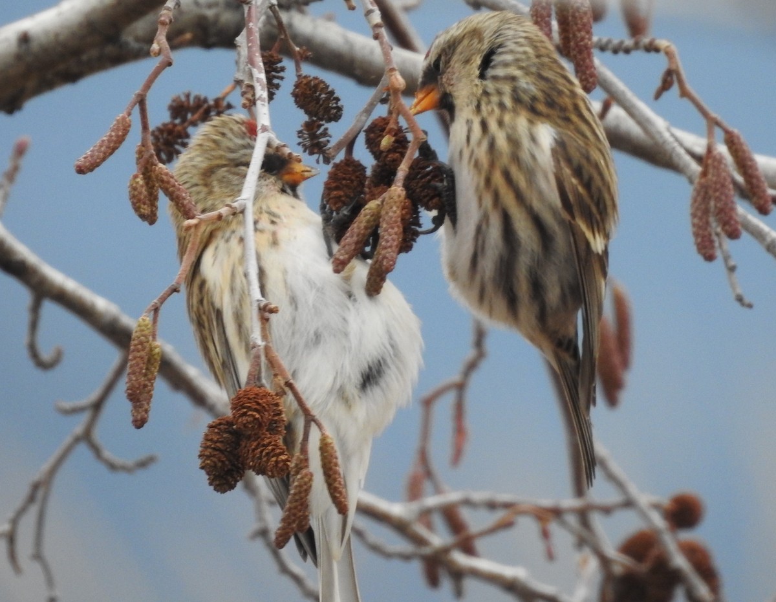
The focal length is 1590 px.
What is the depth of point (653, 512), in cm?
44.8
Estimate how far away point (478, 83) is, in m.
0.397
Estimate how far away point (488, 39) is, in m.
0.404
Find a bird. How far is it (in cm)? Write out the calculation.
Location: (527, 197)
Edges: (484, 15), (589, 484)
Size in the image = √((589 − 484)² + (484 − 15)²) = 481 px
Real size ≈ 12.0 cm
Depth = focal length × real size / size in the image = 1590 × 12.0 / 481 = 39.7 cm
